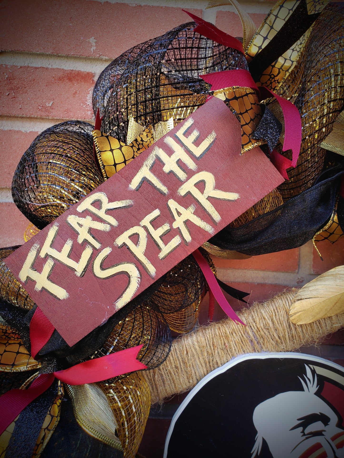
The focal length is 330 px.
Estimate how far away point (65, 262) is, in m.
0.287
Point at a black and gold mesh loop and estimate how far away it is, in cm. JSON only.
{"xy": [56, 172], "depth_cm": 30.8}
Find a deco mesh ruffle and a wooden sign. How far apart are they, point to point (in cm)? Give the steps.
Deco mesh ruffle: at (160, 80), depth ≈ 30.6 cm
Wooden sign: at (143, 220), depth ≈ 28.6 cm
Gap in the image plane ≈ 13.0 cm
Depth gap = 30.6 − 28.6 = 2.0 cm
Total distance = √(gap in the image plane² + depth gap²) = √(13.0² + 2.0²) = 13.2 cm
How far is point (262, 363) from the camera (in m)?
0.404
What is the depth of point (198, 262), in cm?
35.8
